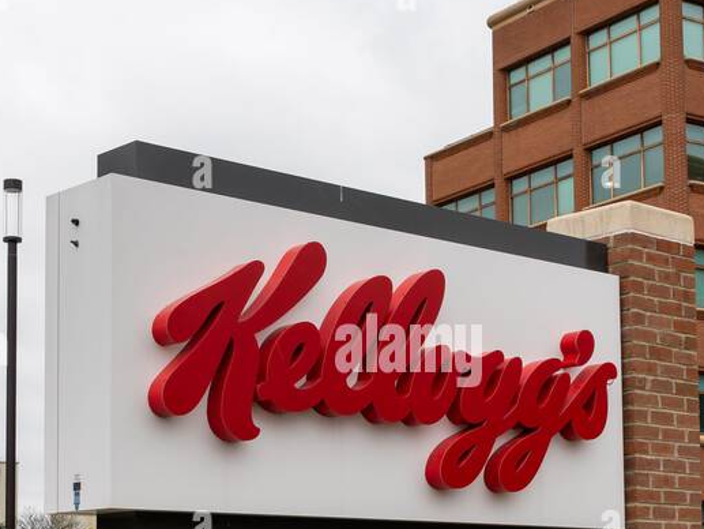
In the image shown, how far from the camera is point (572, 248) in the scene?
1230 centimetres

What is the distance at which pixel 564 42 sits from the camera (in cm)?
4583

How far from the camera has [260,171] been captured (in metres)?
10.0

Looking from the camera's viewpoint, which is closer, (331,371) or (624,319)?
(331,371)

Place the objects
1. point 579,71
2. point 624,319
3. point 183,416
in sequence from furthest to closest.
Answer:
1. point 579,71
2. point 624,319
3. point 183,416

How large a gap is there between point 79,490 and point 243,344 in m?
1.43

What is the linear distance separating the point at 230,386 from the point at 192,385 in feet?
0.98

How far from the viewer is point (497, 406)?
36.4 ft

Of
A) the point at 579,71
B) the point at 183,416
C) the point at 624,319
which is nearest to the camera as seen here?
the point at 183,416

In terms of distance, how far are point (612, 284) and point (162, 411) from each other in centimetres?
475

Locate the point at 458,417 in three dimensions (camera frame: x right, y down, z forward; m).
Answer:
(0.81, 1.16, 10.88)

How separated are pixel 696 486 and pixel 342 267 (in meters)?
4.42

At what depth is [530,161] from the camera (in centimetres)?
4640

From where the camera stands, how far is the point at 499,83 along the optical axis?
48.5m

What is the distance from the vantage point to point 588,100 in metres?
44.6

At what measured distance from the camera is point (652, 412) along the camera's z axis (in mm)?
12381

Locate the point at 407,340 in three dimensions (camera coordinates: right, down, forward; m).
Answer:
(0.41, 0.55, 10.58)

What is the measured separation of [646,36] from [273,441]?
35.2 meters

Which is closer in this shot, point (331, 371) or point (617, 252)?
point (331, 371)

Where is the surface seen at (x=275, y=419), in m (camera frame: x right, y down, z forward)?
(-0.52, 1.05, 9.77)

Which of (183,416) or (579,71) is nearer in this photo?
(183,416)

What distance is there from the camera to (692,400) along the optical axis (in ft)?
41.5

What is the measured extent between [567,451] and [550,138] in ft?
114
